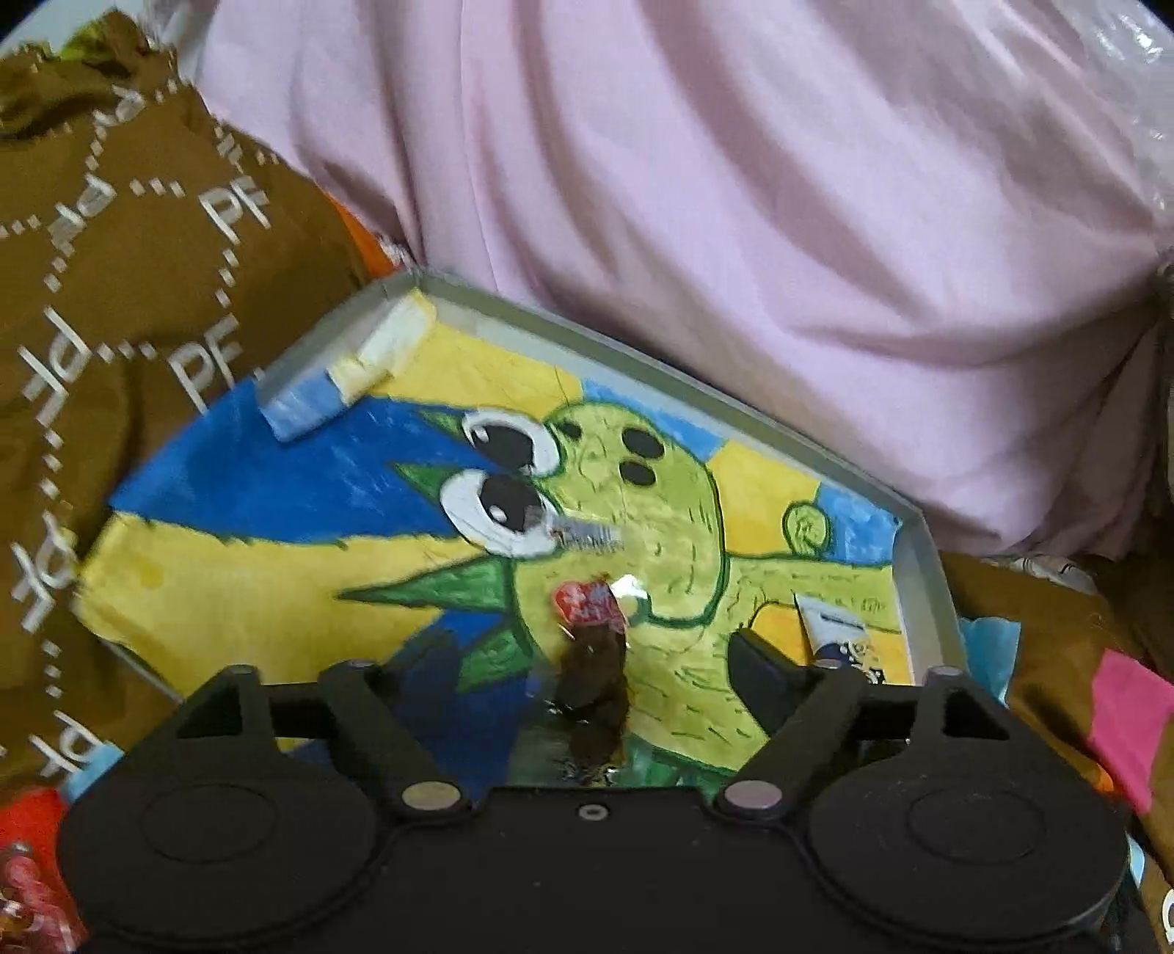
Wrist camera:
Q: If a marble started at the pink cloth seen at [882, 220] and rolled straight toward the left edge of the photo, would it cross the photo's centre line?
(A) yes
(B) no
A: A
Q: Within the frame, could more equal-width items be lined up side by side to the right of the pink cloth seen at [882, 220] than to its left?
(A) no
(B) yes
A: A
